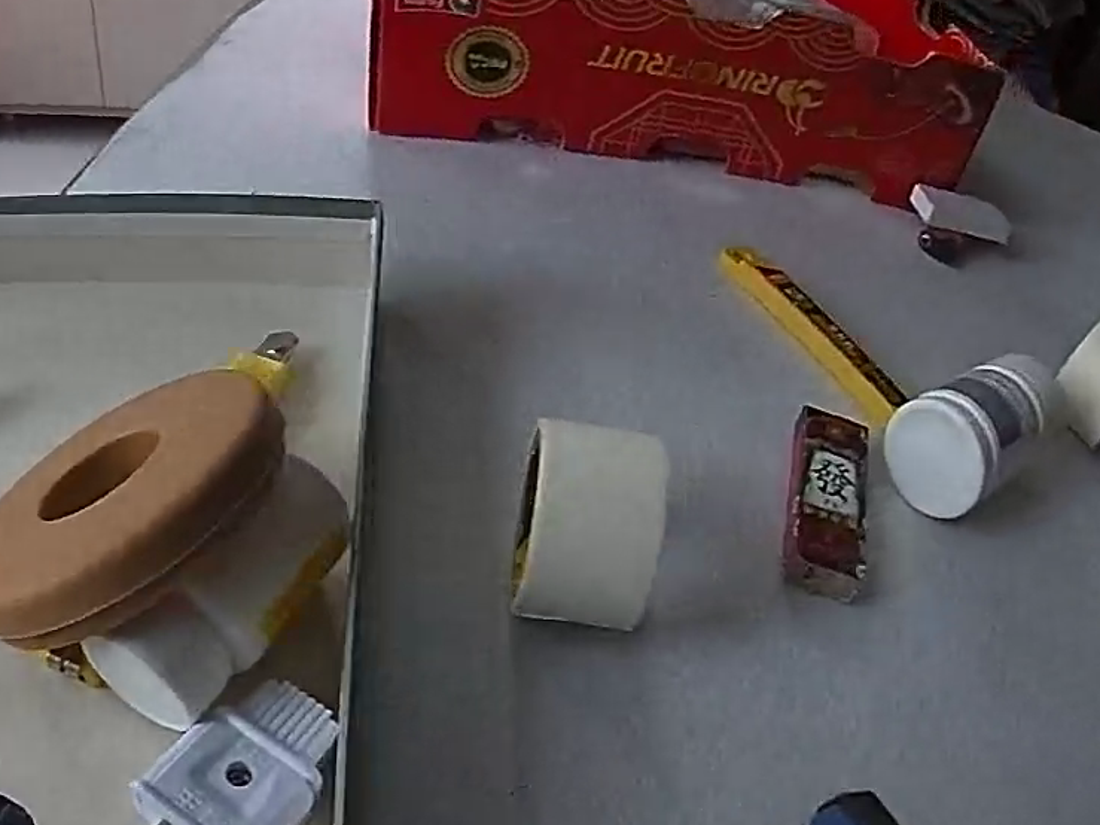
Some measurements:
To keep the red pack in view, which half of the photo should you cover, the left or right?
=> left
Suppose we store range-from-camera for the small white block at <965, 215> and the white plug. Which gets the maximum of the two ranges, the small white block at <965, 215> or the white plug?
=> the small white block
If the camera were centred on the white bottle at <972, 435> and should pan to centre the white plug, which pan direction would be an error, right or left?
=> right
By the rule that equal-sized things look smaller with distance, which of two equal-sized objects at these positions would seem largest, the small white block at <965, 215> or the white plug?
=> the white plug
